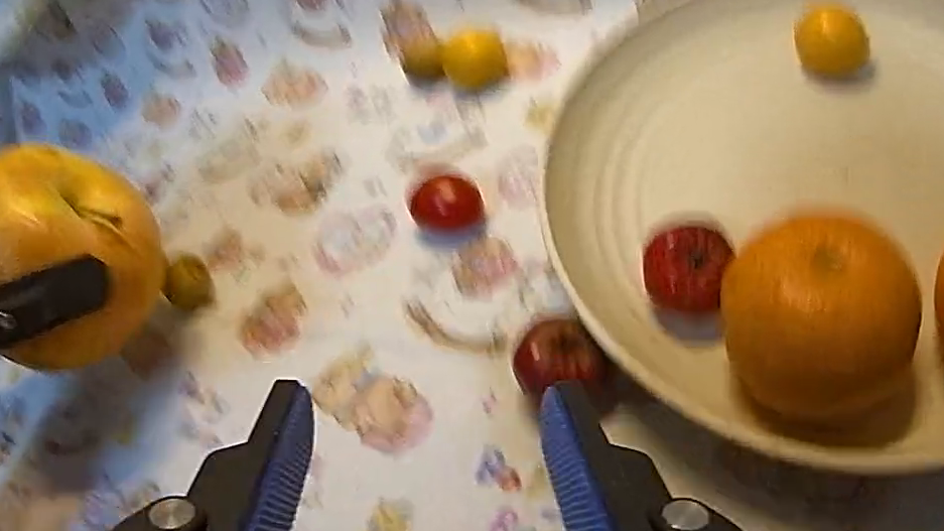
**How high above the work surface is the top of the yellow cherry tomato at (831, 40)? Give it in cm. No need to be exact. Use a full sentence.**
Measured up from the work surface, the highest point of the yellow cherry tomato at (831, 40) is at 3 centimeters.

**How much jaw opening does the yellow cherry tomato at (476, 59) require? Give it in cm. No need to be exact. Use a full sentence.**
The true width of the yellow cherry tomato at (476, 59) is 3 centimeters.

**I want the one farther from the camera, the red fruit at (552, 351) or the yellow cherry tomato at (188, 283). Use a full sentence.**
Of the red fruit at (552, 351) and the yellow cherry tomato at (188, 283), the one sitting further away is the yellow cherry tomato.

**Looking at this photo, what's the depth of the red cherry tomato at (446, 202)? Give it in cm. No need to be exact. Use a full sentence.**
Relative to the camera, the red cherry tomato at (446, 202) sits at a depth of 21 centimeters.

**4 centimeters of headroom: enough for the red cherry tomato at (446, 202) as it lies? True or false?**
true

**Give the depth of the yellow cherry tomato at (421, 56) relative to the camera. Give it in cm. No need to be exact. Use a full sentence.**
The range from the camera to the yellow cherry tomato at (421, 56) is 28 centimeters.

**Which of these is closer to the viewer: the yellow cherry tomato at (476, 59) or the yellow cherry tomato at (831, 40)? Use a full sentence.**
Weighing the yellow cherry tomato at (476, 59) against the yellow cherry tomato at (831, 40) for camera distance, the nearer is the yellow cherry tomato at (831, 40).

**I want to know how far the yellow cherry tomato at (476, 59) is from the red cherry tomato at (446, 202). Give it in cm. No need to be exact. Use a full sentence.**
The distance from the yellow cherry tomato at (476, 59) to the red cherry tomato at (446, 202) is 8 centimeters.

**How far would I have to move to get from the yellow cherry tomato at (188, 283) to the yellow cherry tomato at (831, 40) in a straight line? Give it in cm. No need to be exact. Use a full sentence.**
Measured in 3D, the distance from the yellow cherry tomato at (188, 283) to the yellow cherry tomato at (831, 40) is 27 centimeters.

